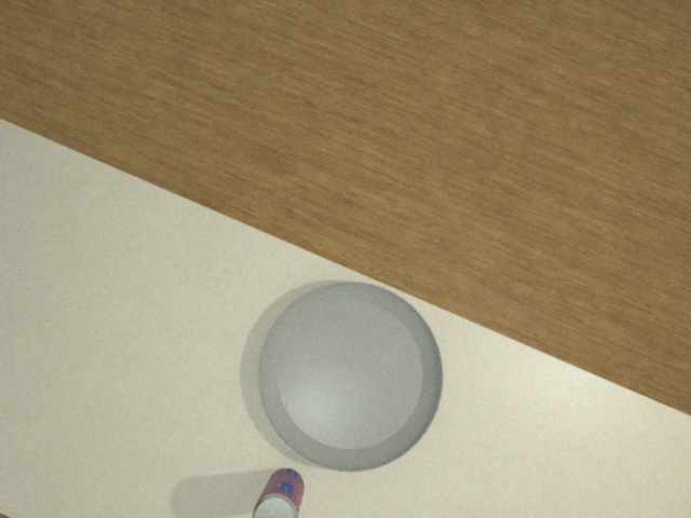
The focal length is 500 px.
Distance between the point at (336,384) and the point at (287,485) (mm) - 154 millimetres
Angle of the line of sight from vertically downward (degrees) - 10 degrees
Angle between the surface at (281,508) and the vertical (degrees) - 90 degrees
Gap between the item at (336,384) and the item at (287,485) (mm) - 24 millimetres
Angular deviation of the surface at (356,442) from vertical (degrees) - 89 degrees
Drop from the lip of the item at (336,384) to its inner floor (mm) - 24 millimetres
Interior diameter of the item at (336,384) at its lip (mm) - 263 millimetres
